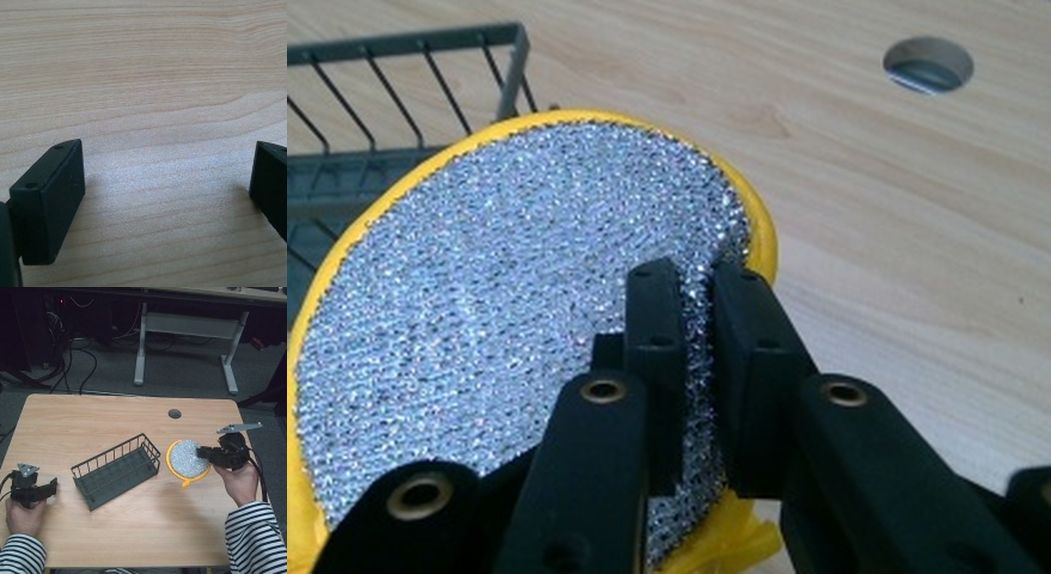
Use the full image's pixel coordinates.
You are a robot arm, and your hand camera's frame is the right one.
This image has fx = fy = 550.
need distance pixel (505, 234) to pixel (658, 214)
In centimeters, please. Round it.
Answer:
4 centimeters.
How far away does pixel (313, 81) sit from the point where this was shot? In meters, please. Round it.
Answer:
0.37 meters.
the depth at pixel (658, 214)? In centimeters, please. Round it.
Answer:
13 centimeters.
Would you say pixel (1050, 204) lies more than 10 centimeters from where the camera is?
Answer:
Yes.
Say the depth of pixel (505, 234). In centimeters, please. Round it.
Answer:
13 centimeters.
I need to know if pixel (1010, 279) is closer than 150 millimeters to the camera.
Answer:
No.
